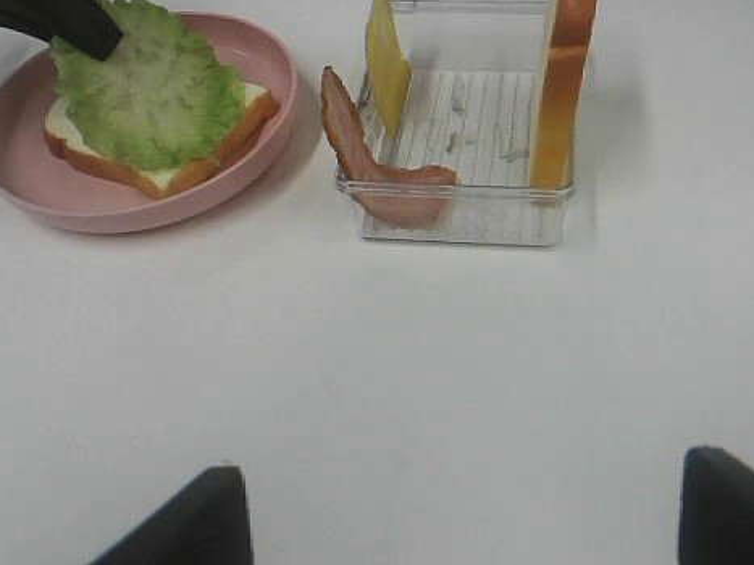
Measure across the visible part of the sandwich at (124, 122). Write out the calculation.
Physical span: about 11.5 cm
Edge pixels: (84, 171), (199, 34)
Span in pixels = sqrt((199 - 84)^2 + (171 - 34)^2) = 179 px
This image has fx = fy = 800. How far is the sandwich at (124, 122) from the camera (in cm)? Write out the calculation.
Depth = focal length * physical span / span in pixels = 800 * 11.5 / 179 = 51.4 cm
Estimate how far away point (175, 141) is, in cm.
50.0
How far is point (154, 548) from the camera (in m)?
0.092
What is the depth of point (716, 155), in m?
0.514
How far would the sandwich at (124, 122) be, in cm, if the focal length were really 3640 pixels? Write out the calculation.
Depth = focal length * physical span / span in pixels = 3640 * 11.5 / 179 = 233.9 cm
